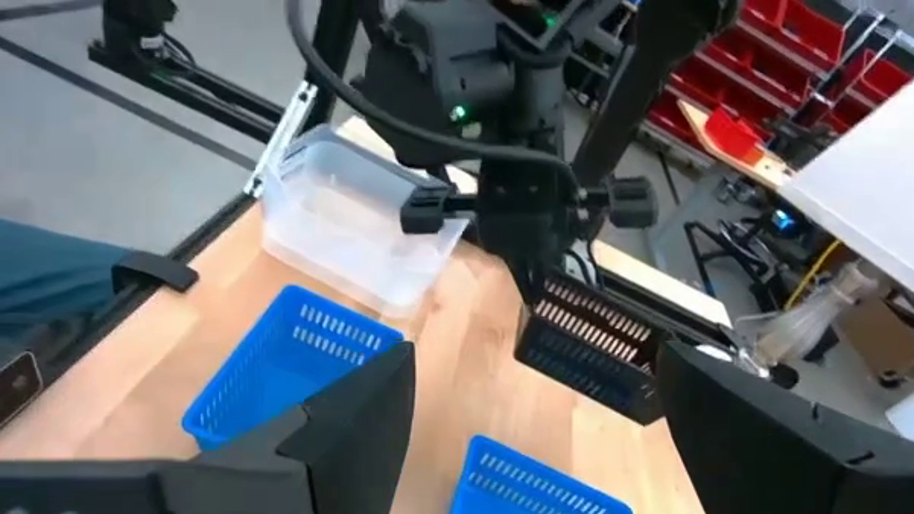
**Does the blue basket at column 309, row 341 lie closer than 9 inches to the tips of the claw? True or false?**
false

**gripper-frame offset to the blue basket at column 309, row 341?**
left by 6.6 inches, down by 5.9 inches, forward by 11.4 inches

